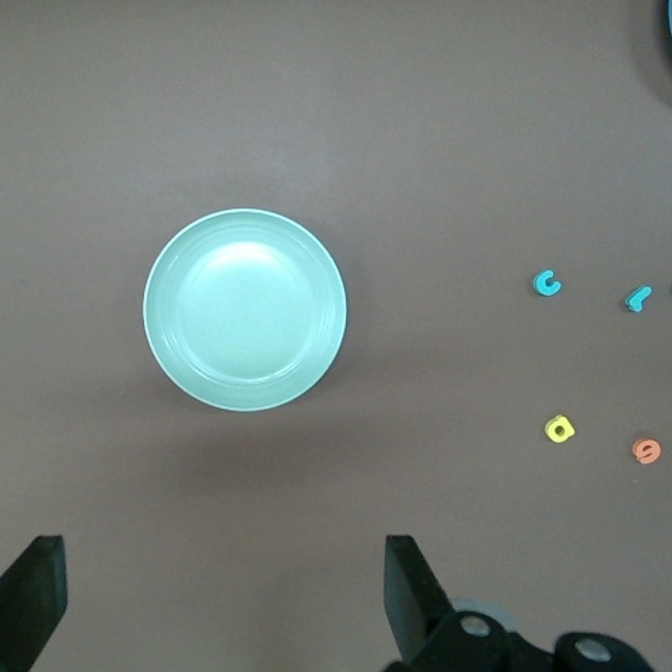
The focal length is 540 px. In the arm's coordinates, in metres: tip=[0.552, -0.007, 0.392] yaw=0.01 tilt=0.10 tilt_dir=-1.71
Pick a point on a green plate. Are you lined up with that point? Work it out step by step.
Green plate: pixel (245, 297)
Where the gripper would land: (255, 332)
Error right in the picture ≈ -0.010 m
Error up in the picture ≈ 0.036 m
Picture right, in the arm's axes = (cos(yaw), sin(yaw)) = (cos(0.01), sin(0.01)) = (1.000, 0.010)
Picture up, in the arm's axes = (-sin(yaw), cos(yaw)) = (-0.010, 1.000)
Move = error right × picture right + error up × picture up = -0.010 × (1.000, 0.010) + 0.036 × (-0.010, 1.000) = (-0.010, 0.036) m
Goal = tip + move = (0.552, -0.007) + (-0.010, 0.036) = (0.542, 0.029) m
Length of the move = √((-0.010)² + 0.036²) = 0.037 m
Lined up (within 0.02 m)? 0.037 ≥ 0.02, so no
